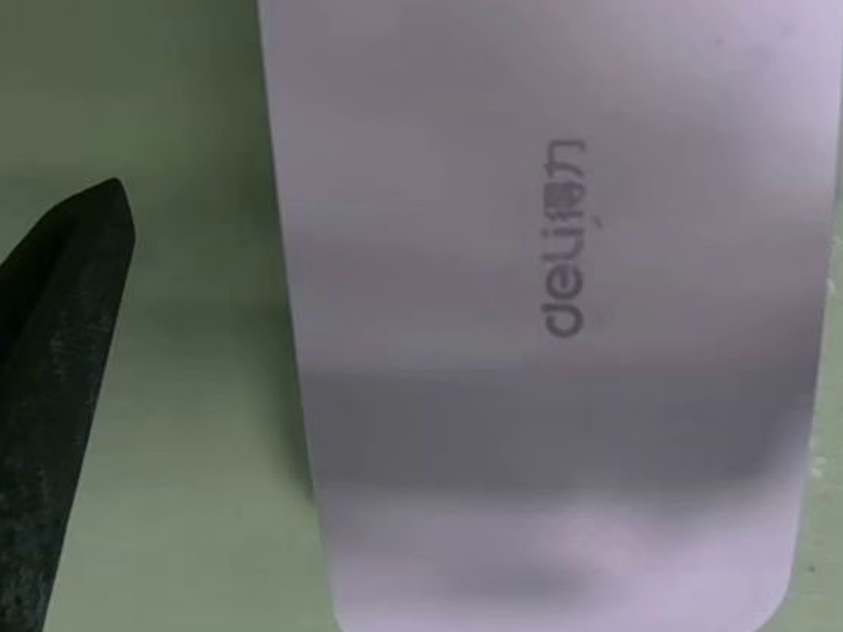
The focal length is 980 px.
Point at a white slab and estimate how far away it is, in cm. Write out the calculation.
Pixel: (539, 156)
Endpoints: (278, 187), (834, 187)
Size in the image = 834 - 278 = 556 px
True size ~ 5.9 cm
Distance from the camera = focal length * true size / size in the image = 980 * 5.9 / 556 = 10.4 cm
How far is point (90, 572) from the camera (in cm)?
15.5
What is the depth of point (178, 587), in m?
0.157
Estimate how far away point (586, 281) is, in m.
0.107
